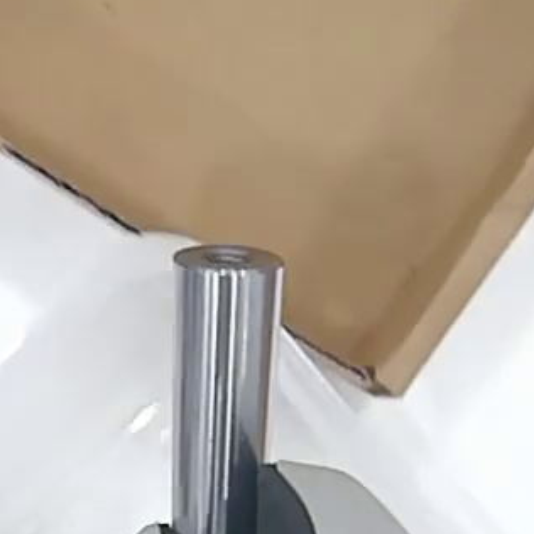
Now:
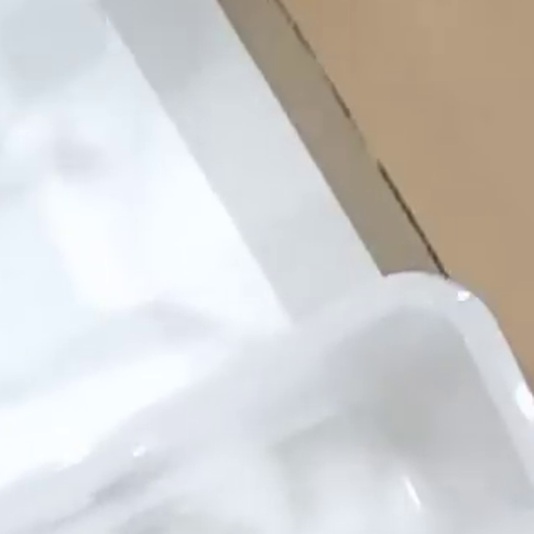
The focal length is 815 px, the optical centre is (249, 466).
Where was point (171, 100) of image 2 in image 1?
out of view
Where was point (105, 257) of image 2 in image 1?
out of view
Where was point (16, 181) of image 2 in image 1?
out of view
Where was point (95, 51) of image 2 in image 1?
out of view
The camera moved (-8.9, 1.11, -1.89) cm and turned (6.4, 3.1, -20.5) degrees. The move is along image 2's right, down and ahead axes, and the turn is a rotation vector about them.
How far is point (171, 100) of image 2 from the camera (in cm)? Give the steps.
Match in image 1: out of view, so can't triangulate
Depth ≈ 28.3 cm
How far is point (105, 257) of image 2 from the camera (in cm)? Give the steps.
Match in image 1: out of view, so can't triangulate
Depth ≈ 28.4 cm
